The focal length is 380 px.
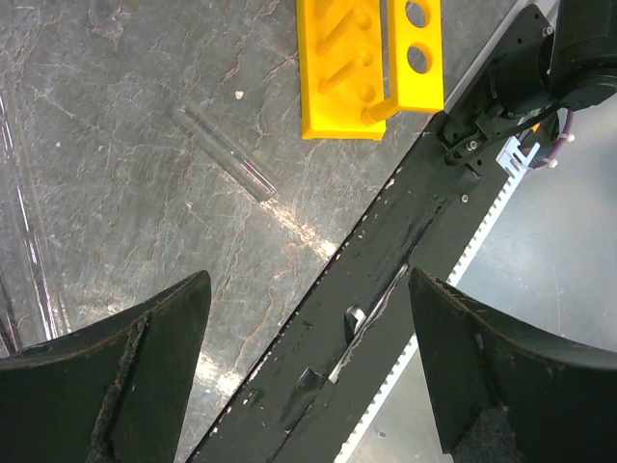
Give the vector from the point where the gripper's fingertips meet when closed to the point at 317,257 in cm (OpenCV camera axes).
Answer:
(0.5, 0.3, 18.7)

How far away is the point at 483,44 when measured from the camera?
1.306 feet

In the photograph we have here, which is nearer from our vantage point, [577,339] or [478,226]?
[478,226]

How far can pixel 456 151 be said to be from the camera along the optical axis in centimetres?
37.8

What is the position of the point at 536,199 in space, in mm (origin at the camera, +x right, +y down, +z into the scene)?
(254, -39, 429)

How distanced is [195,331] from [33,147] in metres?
0.22

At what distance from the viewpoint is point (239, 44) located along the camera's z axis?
306 millimetres

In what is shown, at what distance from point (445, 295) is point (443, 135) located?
0.30 metres

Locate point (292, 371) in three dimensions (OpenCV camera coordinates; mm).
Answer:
(-19, 121, 328)

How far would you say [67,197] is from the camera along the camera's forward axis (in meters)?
0.27

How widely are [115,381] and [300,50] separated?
0.31m

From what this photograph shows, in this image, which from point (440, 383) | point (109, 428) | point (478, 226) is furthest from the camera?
point (478, 226)

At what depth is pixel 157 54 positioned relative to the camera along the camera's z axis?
0.28 metres

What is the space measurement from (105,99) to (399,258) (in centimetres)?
27.9

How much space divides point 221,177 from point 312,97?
0.329 ft

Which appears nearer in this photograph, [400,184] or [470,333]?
[470,333]

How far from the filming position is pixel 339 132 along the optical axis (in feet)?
1.07

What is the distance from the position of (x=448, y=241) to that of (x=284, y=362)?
0.20 m

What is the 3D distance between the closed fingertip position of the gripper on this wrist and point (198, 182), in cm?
18.3

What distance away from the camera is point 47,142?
0.853 feet

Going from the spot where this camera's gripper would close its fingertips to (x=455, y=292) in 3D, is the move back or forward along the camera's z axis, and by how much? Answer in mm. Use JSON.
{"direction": "back", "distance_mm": 33}

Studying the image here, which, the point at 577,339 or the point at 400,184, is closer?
the point at 400,184

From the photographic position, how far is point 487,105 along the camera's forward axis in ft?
1.28

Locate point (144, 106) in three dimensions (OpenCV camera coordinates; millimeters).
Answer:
(-128, -95, 281)

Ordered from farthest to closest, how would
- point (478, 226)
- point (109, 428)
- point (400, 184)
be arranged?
point (478, 226) → point (400, 184) → point (109, 428)

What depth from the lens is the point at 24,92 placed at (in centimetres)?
25.4

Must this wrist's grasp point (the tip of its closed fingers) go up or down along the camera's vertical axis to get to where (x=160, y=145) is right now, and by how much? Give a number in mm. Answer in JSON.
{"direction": "up", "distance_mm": 85}
